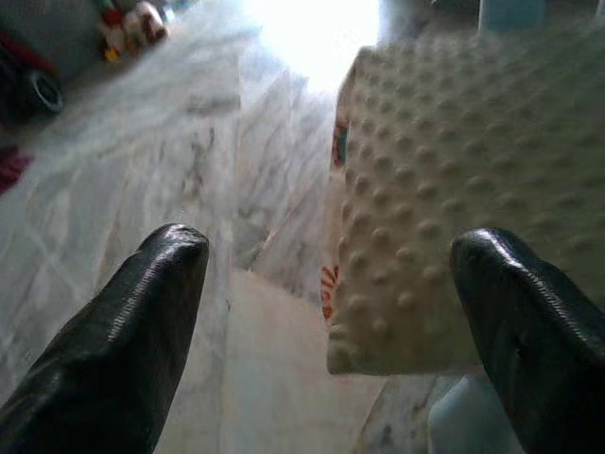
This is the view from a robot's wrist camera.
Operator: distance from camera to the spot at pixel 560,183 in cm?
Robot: About 18.6 cm
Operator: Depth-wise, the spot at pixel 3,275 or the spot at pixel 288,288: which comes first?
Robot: The spot at pixel 288,288
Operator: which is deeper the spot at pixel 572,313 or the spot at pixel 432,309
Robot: The spot at pixel 432,309
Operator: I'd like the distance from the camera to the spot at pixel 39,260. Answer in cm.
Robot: About 91.5 cm
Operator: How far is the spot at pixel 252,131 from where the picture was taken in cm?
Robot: About 97.8 cm
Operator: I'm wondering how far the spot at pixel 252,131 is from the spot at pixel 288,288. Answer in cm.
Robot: About 46.1 cm
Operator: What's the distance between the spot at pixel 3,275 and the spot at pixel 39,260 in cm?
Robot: About 9.4 cm
